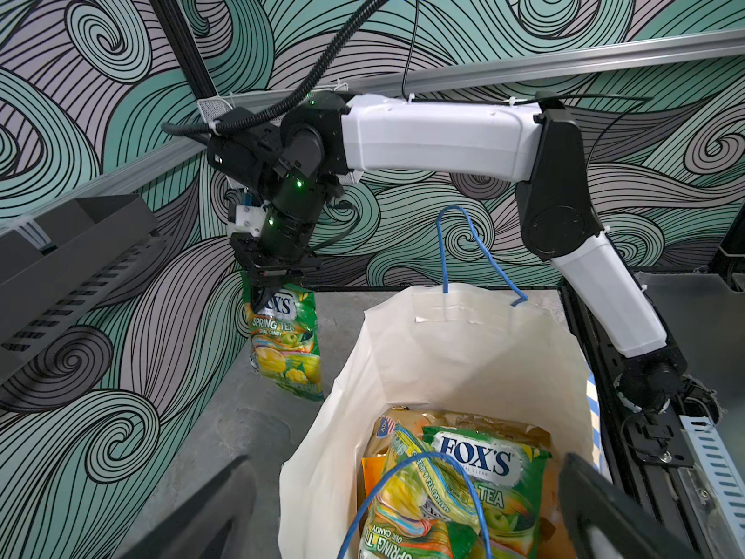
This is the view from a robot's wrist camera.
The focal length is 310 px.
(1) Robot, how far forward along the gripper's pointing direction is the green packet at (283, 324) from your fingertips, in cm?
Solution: around 30.7 centimetres
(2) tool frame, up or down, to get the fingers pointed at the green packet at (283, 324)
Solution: down
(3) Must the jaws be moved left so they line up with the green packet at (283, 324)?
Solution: yes
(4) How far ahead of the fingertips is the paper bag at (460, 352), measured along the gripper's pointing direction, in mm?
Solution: around 261 millimetres
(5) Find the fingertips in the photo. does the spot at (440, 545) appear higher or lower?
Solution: lower
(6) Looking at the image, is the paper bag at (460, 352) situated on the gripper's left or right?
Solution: right
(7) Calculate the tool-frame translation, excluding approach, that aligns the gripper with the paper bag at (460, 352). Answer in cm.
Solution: right by 7.4 centimetres; down by 16.1 centimetres
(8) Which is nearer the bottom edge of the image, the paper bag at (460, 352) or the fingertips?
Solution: the fingertips
